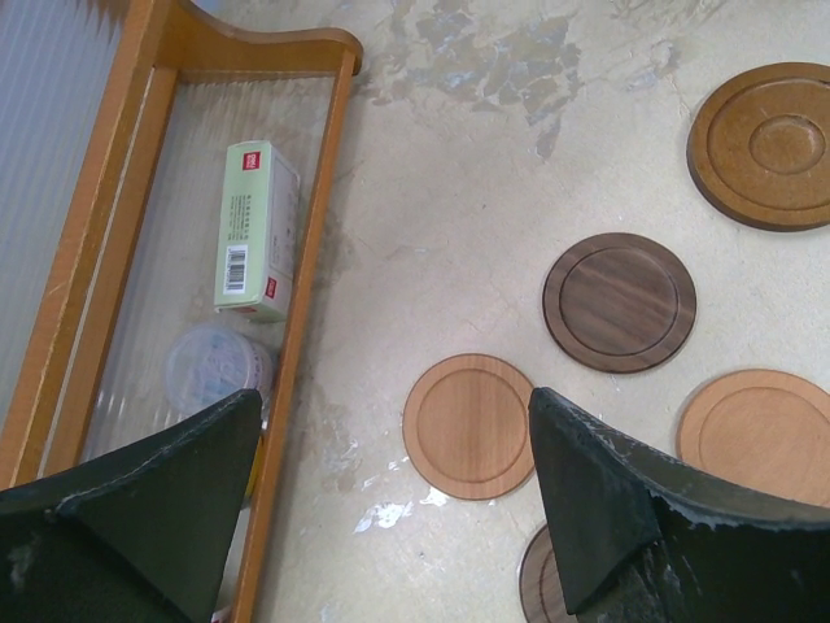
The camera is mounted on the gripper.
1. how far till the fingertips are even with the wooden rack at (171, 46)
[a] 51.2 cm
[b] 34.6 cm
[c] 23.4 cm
[b] 34.6 cm
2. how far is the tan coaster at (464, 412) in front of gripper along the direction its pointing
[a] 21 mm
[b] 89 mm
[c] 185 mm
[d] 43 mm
[b] 89 mm
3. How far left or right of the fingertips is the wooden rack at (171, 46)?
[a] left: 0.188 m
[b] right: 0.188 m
[a] left: 0.188 m
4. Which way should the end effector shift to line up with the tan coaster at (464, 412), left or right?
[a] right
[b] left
[a] right
